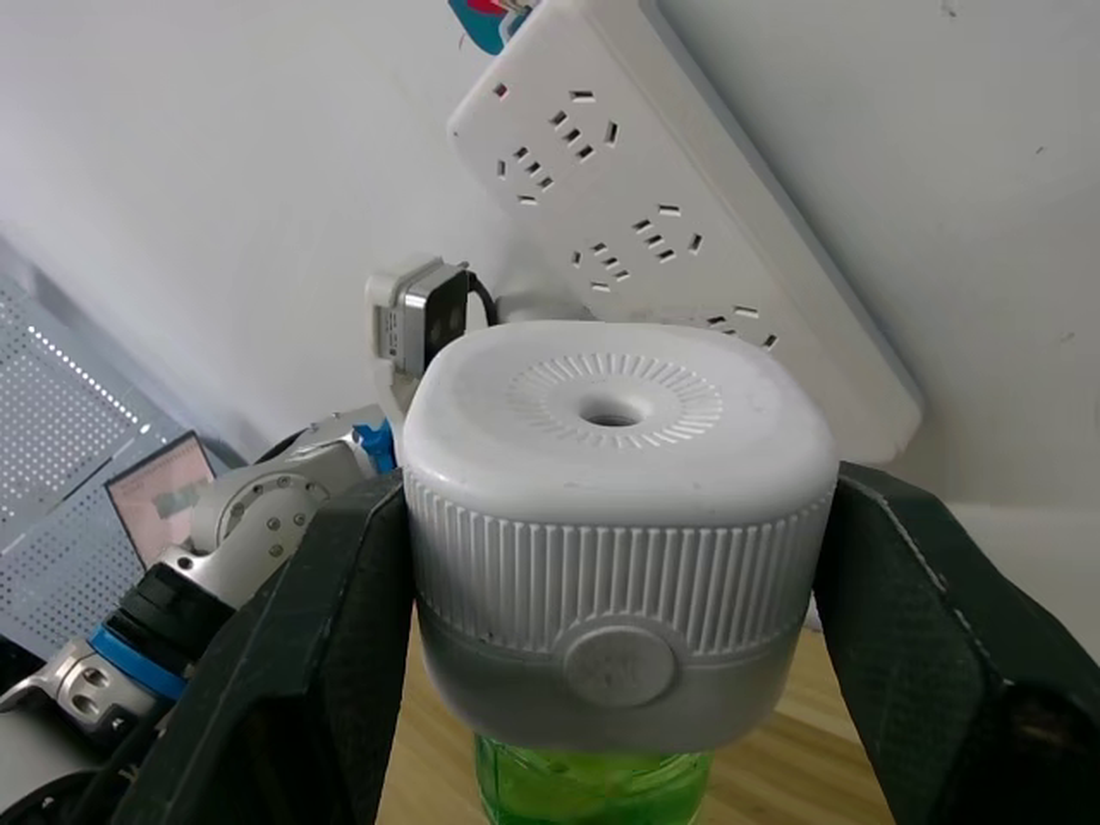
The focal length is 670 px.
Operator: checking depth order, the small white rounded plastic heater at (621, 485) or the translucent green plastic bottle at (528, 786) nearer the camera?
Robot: Closer: the small white rounded plastic heater
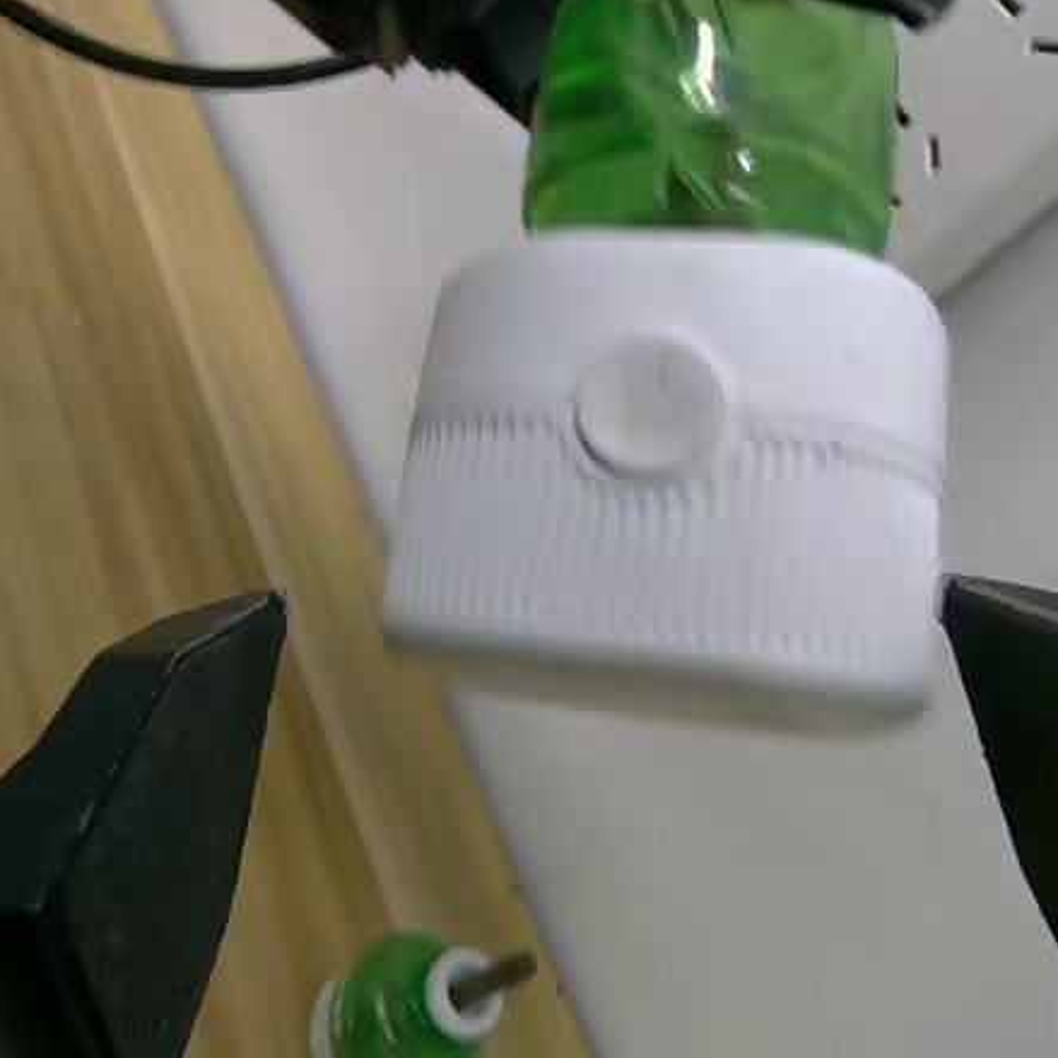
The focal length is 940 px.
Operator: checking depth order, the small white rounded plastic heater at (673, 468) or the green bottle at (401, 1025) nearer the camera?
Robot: Closer: the small white rounded plastic heater
